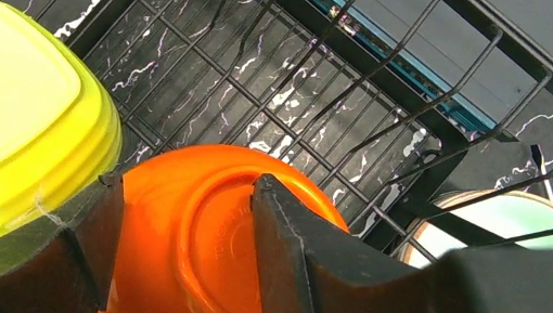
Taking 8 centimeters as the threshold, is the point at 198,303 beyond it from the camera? Yes.
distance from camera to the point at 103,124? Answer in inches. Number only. 7.1
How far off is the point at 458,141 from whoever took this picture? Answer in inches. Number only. 15.2
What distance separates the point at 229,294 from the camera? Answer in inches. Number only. 5.2
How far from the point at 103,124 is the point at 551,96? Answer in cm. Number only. 39.3
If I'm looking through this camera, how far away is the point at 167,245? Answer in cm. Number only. 13.3
